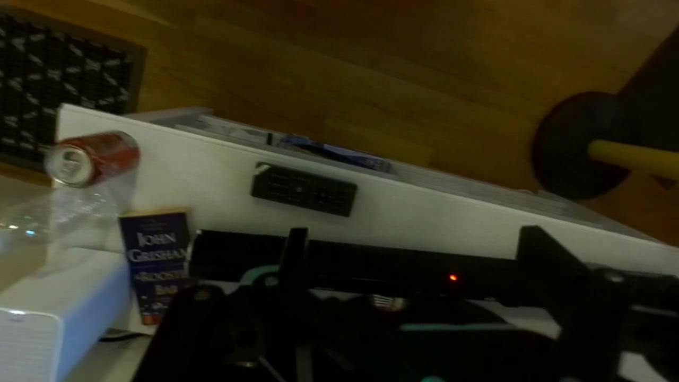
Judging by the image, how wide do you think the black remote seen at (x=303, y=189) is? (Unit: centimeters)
about 5.6 cm
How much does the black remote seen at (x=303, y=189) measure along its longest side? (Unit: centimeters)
about 16.1 cm
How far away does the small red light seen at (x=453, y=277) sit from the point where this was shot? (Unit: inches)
about 23.2 in
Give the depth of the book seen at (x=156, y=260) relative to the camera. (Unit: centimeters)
about 62.2 cm
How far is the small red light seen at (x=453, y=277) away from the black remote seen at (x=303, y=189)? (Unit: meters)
about 0.266 m
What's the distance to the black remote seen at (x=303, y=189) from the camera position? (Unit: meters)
about 0.611 m
